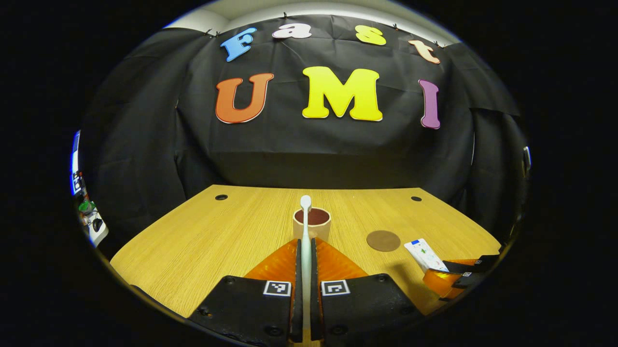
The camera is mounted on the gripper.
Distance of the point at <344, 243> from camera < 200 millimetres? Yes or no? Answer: No
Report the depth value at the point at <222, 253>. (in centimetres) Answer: Depth: 25.7 centimetres.
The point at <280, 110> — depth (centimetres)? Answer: Depth: 56.2 centimetres.
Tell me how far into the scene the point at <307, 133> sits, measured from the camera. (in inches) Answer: Maybe 22.6 inches.
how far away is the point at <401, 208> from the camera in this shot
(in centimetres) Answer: That's 45.8 centimetres.
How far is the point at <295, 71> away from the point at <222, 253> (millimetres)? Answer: approx 765 millimetres
